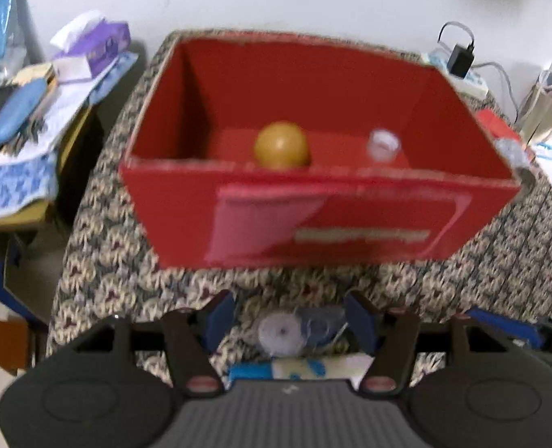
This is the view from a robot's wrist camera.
Camera-to-patterned tabletop seen at (x=518, y=270) range?
(A) 0.294m
(B) 0.154m
(C) 1.077m
(D) 0.563m
(A)
The point at (x=217, y=228) is how far from the point at (x=299, y=122)?
(A) 0.213m
(B) 0.123m
(A)
How much depth separates the red box seen at (x=324, y=221) from the purple tissue box seen at (x=99, y=43)?
(A) 0.119m
(B) 0.203m
(C) 0.069m
(B)
I want to know how far the point at (x=466, y=281) is from the camera.
(A) 1.929m
(B) 0.534m
(C) 1.015m
(D) 0.281m
(D)
What's the distance from my viewpoint to the point at (x=377, y=160)?
(A) 0.713m
(B) 0.362m
(C) 0.184m
(D) 1.406m
(B)
Verify: the point at (x=356, y=26) has smaller depth from the camera than the point at (x=217, y=228).
(A) Yes
(B) No
(B)
what depth is the point at (x=379, y=153) at
(A) 0.252m
(B) 0.358m
(C) 0.722m
(D) 0.508m
(B)
Tell me the distance from the viewpoint to the point at (x=299, y=122).
(A) 0.649m
(B) 0.359m
(C) 1.172m
(D) 2.119m
(B)
